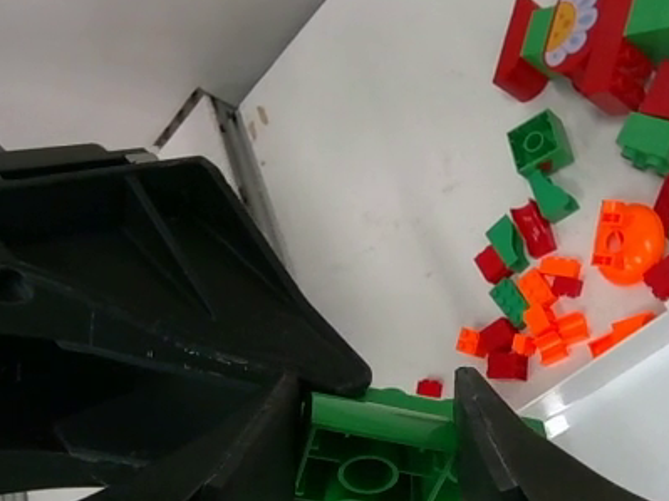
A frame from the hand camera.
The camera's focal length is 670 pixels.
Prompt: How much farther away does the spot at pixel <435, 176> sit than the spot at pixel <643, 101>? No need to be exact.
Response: The spot at pixel <435, 176> is 0.14 m farther back.

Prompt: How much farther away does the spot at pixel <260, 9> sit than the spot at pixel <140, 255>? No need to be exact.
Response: The spot at pixel <260, 9> is 0.57 m farther back.

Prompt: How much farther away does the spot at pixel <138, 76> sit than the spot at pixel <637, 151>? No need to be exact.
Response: The spot at pixel <138, 76> is 0.41 m farther back.

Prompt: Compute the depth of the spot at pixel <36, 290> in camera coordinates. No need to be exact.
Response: 0.15 m or so.

